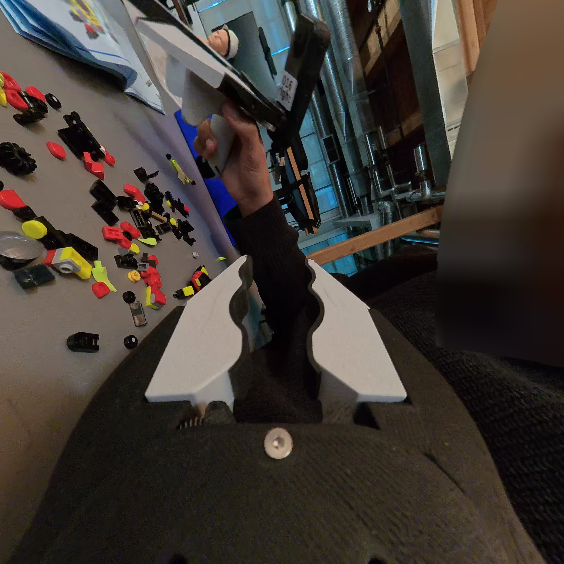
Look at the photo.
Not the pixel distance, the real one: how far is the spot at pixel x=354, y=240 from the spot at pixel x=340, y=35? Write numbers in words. three hundred sixty-five centimetres
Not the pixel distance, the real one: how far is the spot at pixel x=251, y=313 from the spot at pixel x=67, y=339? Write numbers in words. thirty-five centimetres
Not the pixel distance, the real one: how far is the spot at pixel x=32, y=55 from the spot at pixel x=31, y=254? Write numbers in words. fifteen centimetres
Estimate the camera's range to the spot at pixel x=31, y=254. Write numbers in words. ten centimetres
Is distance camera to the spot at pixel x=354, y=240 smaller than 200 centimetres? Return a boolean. false
